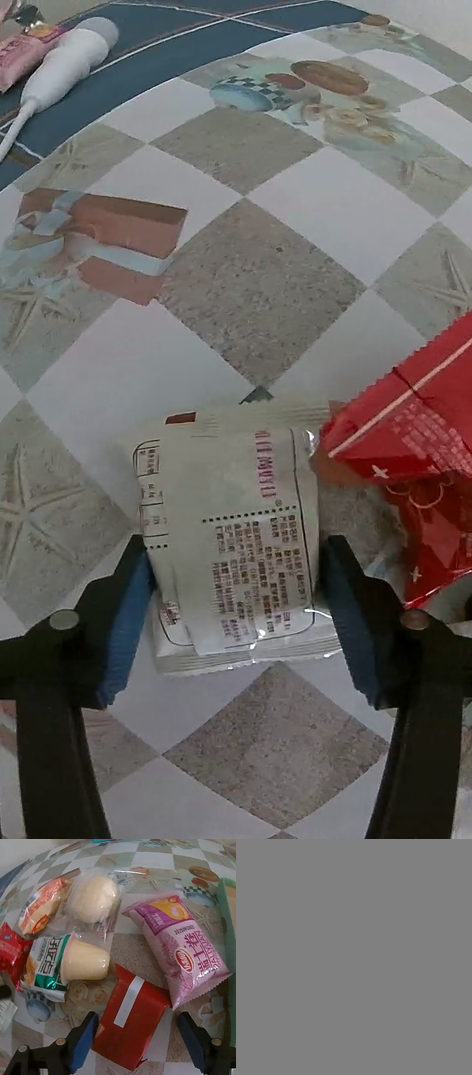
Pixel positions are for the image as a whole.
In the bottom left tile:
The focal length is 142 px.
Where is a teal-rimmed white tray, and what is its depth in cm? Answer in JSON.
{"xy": [229, 951], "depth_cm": 12.0}
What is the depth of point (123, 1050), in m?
0.095
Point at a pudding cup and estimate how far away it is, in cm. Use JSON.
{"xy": [84, 958], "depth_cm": 10.6}
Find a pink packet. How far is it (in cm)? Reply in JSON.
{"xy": [180, 949], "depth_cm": 9.9}
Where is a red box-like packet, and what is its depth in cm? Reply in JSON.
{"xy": [132, 1020], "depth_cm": 9.8}
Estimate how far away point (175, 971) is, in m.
0.099
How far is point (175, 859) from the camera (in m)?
0.174
